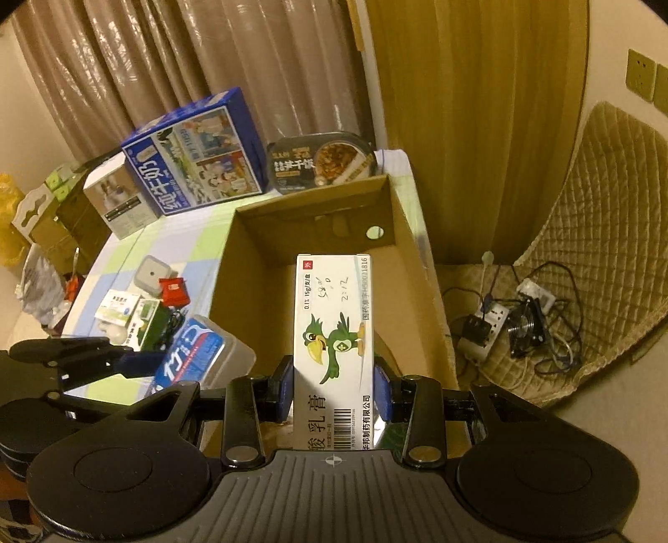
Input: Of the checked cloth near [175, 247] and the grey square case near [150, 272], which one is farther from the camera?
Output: the checked cloth
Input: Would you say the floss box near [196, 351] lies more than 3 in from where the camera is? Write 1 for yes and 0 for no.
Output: 1
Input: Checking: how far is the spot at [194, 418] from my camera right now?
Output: The spot at [194, 418] sits about 7.4 cm away.
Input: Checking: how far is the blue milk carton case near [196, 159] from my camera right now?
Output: The blue milk carton case near [196, 159] sits about 53.1 cm away.
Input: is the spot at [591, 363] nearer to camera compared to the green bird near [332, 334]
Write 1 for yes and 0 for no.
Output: 0
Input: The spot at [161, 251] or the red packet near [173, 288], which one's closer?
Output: The red packet near [173, 288] is nearer.
